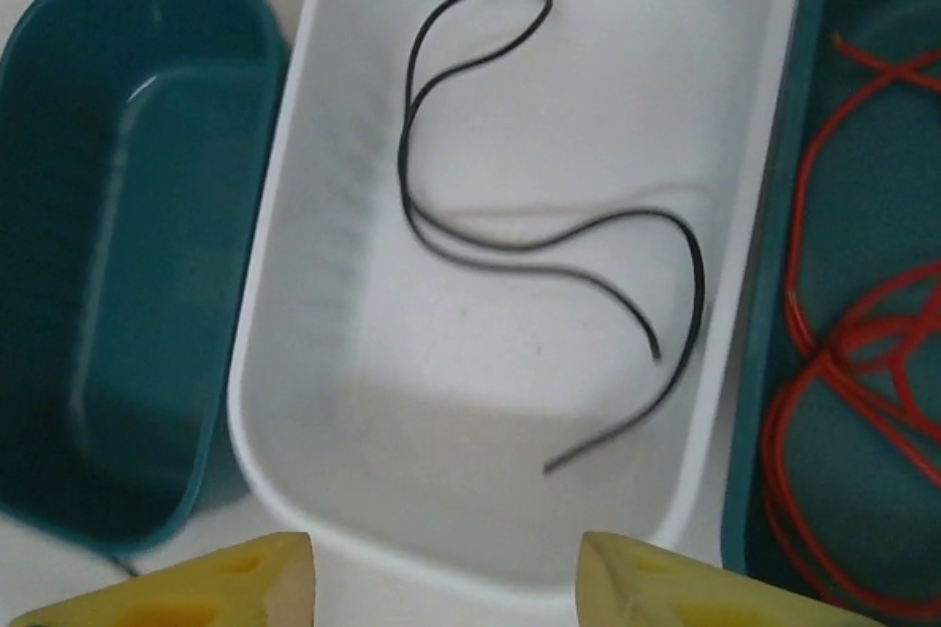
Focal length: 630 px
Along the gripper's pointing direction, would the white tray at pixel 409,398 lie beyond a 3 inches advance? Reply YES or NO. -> YES.
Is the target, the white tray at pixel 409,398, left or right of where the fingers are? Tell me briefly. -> Left, I think.
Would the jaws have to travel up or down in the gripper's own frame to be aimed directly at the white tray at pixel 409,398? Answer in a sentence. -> The gripper should go down.
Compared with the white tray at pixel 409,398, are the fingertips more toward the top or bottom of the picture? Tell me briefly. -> The fingertips are nearer the bottom of the picture than the white tray at pixel 409,398.
